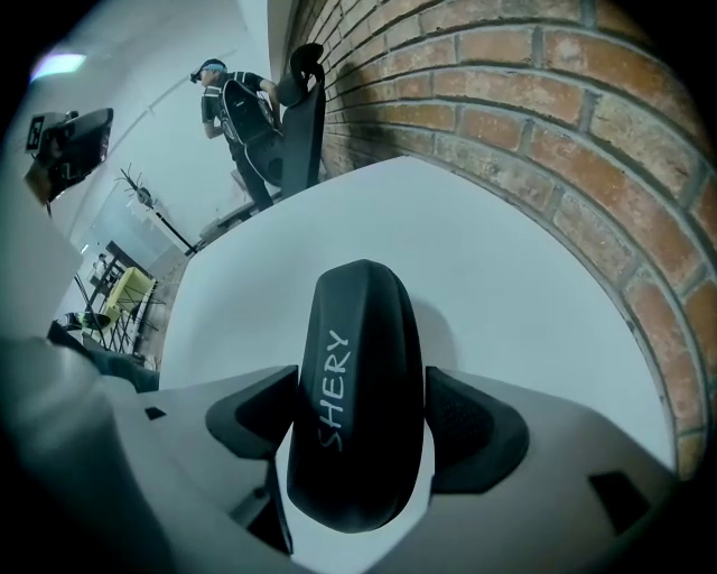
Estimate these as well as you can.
Q: At which pixel can you see the white desk, and how far away, in cm?
A: (505, 280), 14 centimeters
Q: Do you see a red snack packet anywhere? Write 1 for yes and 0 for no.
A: 0
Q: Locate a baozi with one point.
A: No baozi visible.
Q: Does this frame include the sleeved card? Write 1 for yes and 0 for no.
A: 0
Q: Can you tell how far the spot at pixel (314, 136) is from the camera in cm? Just the number.
A: 32
